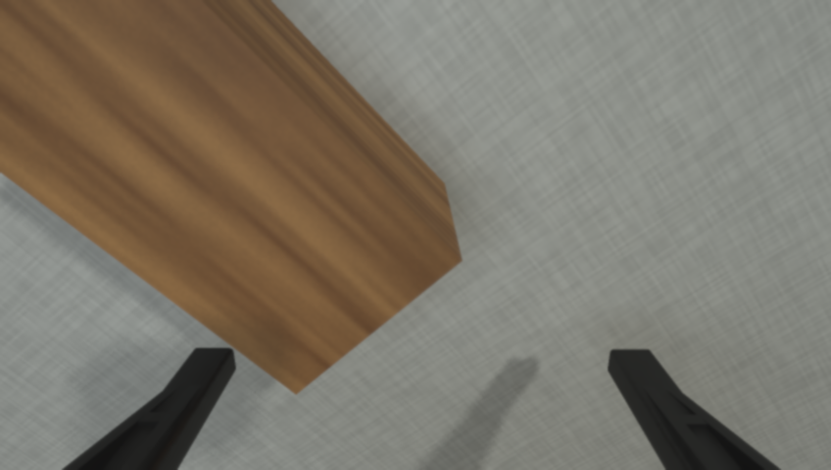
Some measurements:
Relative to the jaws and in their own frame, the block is 4 centimeters left, 6 centimeters up and 2 centimeters back.
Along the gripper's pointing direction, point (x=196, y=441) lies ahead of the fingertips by 4 centimeters.
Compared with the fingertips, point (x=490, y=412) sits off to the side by 3 centimeters right.
